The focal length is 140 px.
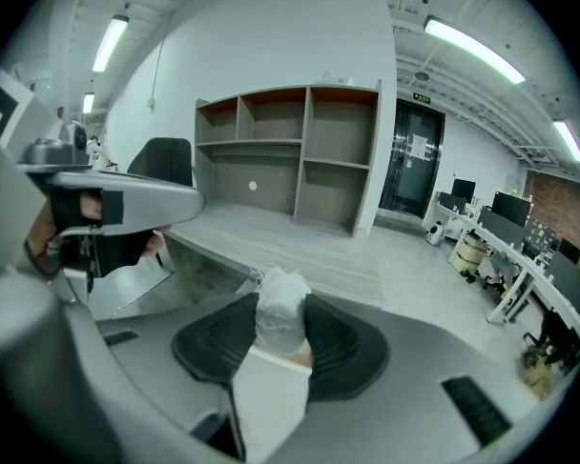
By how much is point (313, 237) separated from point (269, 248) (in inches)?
7.02

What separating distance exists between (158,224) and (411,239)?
10.837 ft

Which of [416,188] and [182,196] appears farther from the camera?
[416,188]

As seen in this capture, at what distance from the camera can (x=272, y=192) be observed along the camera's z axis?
0.741 meters

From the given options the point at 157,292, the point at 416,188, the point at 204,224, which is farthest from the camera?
the point at 416,188

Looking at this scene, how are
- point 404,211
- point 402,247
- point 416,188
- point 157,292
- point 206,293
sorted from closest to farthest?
1. point 157,292
2. point 206,293
3. point 402,247
4. point 416,188
5. point 404,211

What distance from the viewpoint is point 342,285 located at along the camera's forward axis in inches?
13.02

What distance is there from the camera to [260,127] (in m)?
0.609

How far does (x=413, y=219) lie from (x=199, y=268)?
3.810 metres

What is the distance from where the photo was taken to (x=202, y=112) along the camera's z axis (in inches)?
22.49

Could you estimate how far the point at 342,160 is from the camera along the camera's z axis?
0.561m

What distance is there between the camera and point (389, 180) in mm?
2642

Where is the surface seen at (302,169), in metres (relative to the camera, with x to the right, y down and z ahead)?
(0.052, -0.248, 0.534)

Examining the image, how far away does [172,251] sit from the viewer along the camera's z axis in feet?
2.152

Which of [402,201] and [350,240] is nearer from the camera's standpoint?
[350,240]

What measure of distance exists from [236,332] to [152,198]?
0.095 meters

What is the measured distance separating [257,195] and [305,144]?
0.402 m

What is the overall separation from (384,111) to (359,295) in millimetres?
682

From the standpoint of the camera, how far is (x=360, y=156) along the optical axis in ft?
1.734

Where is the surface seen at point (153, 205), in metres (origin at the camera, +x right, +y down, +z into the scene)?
(-0.083, -0.016, 0.066)

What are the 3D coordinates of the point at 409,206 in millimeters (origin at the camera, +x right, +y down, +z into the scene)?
(2665, -546, 2646)

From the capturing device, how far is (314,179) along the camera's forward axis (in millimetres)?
640

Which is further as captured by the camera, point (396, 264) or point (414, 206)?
point (414, 206)
